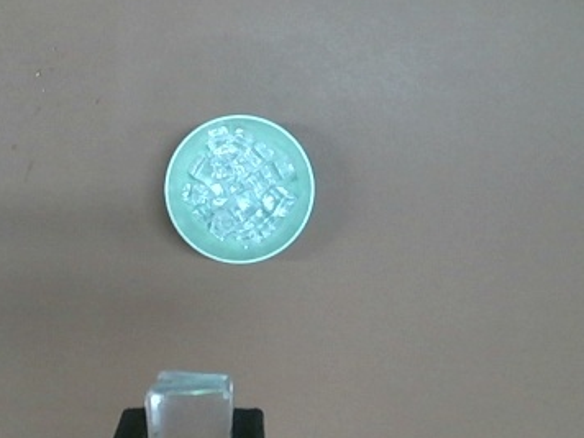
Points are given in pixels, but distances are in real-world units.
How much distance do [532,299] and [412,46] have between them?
11.02 inches

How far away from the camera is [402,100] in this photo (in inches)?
24.47

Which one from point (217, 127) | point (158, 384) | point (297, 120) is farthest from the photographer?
point (297, 120)

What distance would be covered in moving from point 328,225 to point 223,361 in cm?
17.5

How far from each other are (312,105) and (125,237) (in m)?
0.22

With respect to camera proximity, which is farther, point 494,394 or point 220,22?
point 494,394

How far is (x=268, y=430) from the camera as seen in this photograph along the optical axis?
0.66 m

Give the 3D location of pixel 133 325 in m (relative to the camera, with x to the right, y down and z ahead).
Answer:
(-0.161, 0.108, 0.634)

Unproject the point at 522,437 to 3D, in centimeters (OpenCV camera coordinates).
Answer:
(23.9, 22.8, 68.6)

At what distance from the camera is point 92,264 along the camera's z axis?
0.62 meters

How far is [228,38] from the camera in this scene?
0.60 metres

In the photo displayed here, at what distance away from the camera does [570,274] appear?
0.66 metres

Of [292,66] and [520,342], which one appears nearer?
[292,66]

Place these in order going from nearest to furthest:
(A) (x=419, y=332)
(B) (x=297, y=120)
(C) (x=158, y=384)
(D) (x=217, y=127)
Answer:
(C) (x=158, y=384) → (D) (x=217, y=127) → (B) (x=297, y=120) → (A) (x=419, y=332)

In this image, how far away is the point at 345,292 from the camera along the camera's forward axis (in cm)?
64.6

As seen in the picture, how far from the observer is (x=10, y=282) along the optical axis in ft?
2.02

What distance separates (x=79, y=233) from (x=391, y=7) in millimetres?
372

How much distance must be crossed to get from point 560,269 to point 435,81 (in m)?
0.23

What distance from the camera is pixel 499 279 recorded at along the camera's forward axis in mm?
657

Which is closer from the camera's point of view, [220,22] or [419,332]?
[220,22]

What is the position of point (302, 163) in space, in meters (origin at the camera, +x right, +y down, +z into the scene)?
(0.009, -0.051, 0.581)

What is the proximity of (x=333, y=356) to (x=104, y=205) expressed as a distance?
277 mm

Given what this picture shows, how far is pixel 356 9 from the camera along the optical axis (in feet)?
1.98
